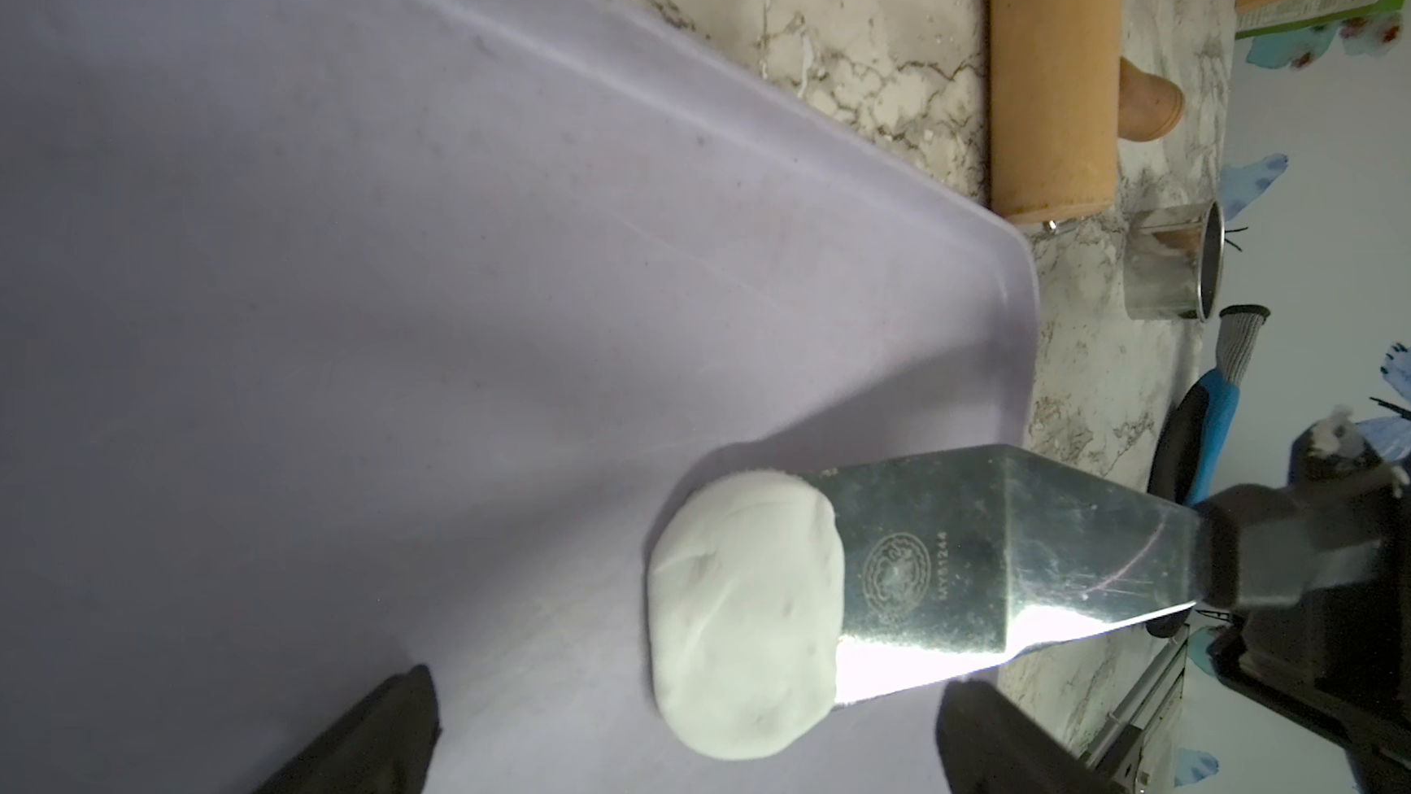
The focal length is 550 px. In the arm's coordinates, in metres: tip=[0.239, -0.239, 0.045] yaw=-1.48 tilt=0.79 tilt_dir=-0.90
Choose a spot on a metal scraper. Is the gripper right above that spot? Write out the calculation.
Metal scraper: pixel (993, 556)
Going straight down, the gripper lands at: (590, 633)
Offset right in the image ≈ 0.089 m
Offset up in the image ≈ 0.008 m
Image right, in the arm's axes = (cos(yaw), sin(yaw)) = (cos(-1.48), sin(-1.48)) = (0.091, -0.996)
Image up, in the arm's axes = (-sin(yaw), cos(yaw)) = (0.996, 0.091)
Move = offset right × image right + offset up × image up = 0.089 × (0.091, -0.996) + 0.008 × (0.996, 0.091) = (0.016, -0.088) m
Goal = tip + move = (0.239, -0.239) + (0.016, -0.088) = (0.255, -0.327) m
Length of the move = √(0.016² + (-0.088)²) = 0.089 m
Lined up (within 0.02 m)? 0.089 ≥ 0.02, so no
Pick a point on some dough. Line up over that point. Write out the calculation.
Dough: pixel (740, 615)
Going straight down, the gripper lands at: (590, 633)
Offset right in the image ≈ 0.029 m
Offset up in the image ≈ 0.000 m
Image right, in the arm's axes = (cos(yaw), sin(yaw)) = (cos(-1.48), sin(-1.48)) = (0.091, -0.996)
Image up, in the arm's axes = (-sin(yaw), cos(yaw)) = (0.996, 0.091)
Move = offset right × image right + offset up × image up = 0.029 × (0.091, -0.996) + 0.000 × (0.996, 0.091) = (0.003, -0.029) m
Goal = tip + move = (0.239, -0.239) + (0.003, -0.029) = (0.242, -0.268) m
Length of the move = √(0.003² + (-0.029)²) = 0.029 m
Lined up to begin with (within 0.02 m)? 0.029 ≥ 0.02, so no
